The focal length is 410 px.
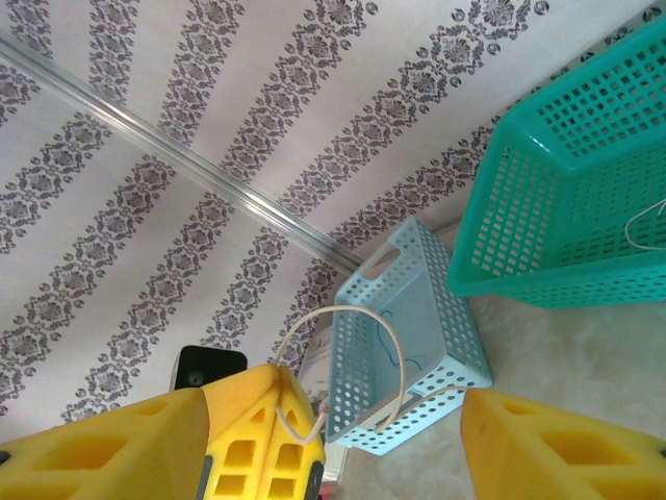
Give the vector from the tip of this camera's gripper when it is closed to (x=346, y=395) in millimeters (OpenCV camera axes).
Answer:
(17, 161, 477)

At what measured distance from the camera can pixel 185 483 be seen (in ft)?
0.266

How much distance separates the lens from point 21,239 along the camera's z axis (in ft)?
2.160

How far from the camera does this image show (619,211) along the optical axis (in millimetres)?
410

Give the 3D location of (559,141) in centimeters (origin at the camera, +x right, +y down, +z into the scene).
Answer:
(26.9, -13.5, 48.3)

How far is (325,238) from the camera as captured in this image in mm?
911

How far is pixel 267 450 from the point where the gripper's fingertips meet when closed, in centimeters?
7.1

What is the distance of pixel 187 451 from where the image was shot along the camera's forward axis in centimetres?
8.1

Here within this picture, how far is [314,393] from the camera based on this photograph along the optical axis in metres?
0.695

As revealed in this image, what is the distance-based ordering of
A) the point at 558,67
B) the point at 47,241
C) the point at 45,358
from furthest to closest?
the point at 47,241, the point at 45,358, the point at 558,67

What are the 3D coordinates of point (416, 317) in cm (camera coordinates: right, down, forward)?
(12.6, 9.5, 61.9)

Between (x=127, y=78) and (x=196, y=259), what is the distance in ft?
1.114

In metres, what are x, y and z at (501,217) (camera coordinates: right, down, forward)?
(0.188, -0.042, 0.458)

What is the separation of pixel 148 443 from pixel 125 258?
2.449 feet

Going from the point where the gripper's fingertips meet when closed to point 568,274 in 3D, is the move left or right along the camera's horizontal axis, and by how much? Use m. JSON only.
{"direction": "right", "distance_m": 0.171}

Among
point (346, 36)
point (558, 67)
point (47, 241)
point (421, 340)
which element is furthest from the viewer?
point (47, 241)

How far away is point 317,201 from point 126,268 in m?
0.373

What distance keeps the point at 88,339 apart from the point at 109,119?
40.7 centimetres

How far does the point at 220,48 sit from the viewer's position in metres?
0.589

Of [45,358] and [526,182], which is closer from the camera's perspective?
[526,182]

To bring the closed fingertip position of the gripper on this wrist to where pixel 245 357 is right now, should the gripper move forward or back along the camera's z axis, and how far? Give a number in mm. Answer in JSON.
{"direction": "forward", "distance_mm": 164}

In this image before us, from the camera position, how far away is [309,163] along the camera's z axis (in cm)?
73.1

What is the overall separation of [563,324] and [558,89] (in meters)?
0.252

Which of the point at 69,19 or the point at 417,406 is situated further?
the point at 69,19

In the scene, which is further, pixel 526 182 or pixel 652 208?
pixel 526 182

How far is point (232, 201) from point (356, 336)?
394 mm

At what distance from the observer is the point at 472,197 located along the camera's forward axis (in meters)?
0.463
